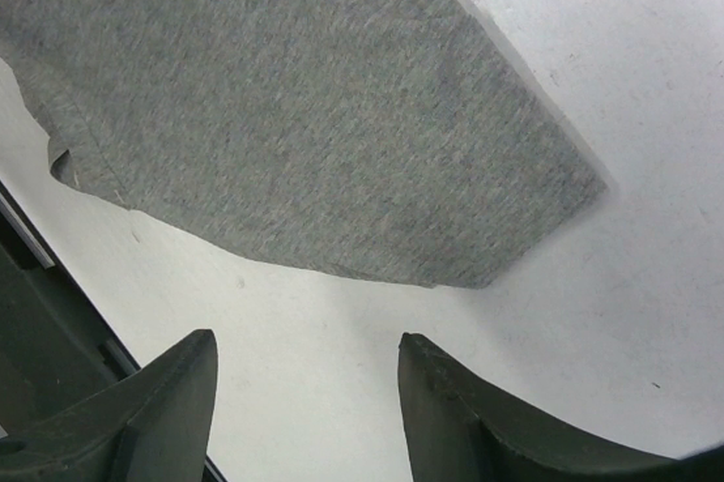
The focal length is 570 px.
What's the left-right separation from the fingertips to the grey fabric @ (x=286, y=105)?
0.3 inches left
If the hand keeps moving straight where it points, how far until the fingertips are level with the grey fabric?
4.0 inches
